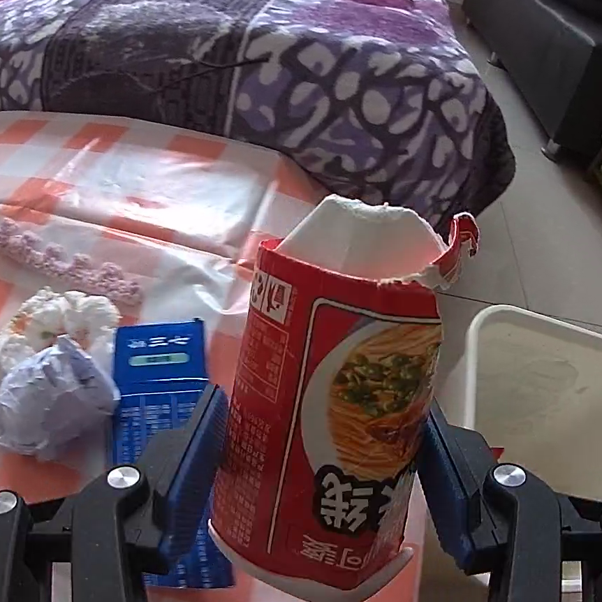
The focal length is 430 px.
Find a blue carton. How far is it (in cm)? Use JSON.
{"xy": [160, 376], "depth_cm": 21.6}
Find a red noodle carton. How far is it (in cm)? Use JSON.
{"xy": [343, 334], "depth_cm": 8.3}
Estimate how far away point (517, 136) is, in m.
1.121
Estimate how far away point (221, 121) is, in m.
0.443
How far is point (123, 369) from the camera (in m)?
0.216
